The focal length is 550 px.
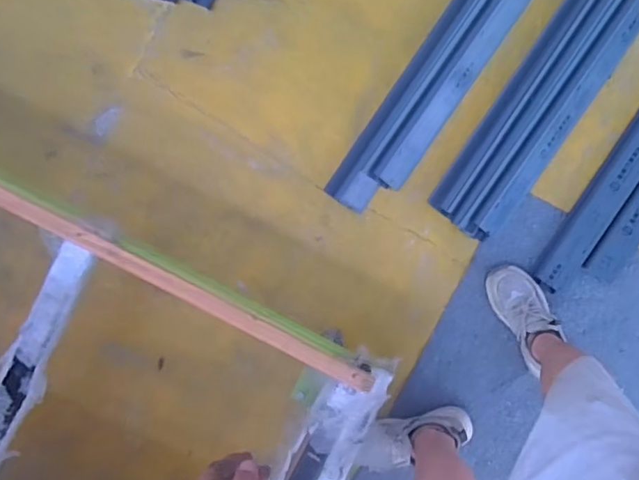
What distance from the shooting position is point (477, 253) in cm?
122.1

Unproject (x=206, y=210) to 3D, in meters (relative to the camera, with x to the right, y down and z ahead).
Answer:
(-0.247, -0.064, 1.285)

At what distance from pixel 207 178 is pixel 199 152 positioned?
0.195 feet

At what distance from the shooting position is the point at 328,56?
127.0 centimetres

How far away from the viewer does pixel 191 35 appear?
1257mm

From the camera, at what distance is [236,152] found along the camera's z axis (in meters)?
1.278

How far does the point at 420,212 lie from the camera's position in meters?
1.248

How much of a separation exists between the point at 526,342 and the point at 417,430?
11.74 inches

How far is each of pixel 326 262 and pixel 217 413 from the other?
43.8cm

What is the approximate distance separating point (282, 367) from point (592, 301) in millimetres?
715

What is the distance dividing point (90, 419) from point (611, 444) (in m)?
1.167

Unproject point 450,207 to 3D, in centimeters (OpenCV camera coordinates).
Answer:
(29.2, -7.3, 121.1)

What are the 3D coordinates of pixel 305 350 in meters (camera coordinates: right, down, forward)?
(-0.022, 0.197, 0.993)

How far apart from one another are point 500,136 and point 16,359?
1.059m

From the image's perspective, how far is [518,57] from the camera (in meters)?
1.215

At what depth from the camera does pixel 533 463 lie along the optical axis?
561 mm

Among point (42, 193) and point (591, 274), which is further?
point (42, 193)

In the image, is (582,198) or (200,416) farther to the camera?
(200,416)

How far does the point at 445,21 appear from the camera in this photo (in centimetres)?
117.3

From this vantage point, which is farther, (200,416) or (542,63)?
(200,416)

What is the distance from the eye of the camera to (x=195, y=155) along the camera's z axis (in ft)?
4.180
